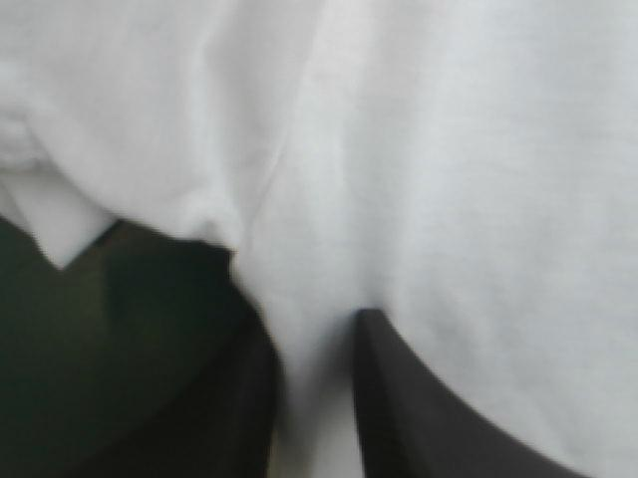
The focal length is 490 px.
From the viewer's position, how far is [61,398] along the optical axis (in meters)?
0.12

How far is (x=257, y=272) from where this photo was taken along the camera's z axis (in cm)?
11.6

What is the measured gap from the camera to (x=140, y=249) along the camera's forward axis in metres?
0.12

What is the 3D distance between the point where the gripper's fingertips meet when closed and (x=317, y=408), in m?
0.02

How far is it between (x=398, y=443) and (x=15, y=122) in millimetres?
106

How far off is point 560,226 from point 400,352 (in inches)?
2.20

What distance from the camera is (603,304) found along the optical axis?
0.399 ft

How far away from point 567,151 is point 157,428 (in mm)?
107

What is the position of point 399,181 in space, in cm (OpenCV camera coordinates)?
(2.0, -0.8, 11.7)

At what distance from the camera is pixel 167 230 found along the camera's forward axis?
0.12 metres

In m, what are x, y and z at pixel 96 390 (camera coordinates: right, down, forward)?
(-0.055, 0.045, 0.126)

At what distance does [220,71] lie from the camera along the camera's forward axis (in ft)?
0.38

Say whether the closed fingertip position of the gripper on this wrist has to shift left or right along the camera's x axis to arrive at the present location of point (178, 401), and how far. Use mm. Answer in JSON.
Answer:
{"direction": "left", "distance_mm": 23}

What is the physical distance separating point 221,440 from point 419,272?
0.07 metres

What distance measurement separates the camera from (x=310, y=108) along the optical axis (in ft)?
0.38

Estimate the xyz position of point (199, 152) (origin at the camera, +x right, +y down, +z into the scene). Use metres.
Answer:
(-0.027, -0.014, 0.115)

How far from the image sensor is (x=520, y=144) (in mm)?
120

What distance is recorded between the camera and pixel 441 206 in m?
0.12

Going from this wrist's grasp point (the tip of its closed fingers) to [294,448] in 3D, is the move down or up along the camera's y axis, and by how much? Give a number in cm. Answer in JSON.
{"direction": "down", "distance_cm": 2.8}

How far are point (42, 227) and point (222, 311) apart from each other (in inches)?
1.88

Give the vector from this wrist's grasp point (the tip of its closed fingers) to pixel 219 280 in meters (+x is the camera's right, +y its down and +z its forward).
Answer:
(-0.025, -0.015, 0.003)

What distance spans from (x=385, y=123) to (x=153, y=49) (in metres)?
0.06
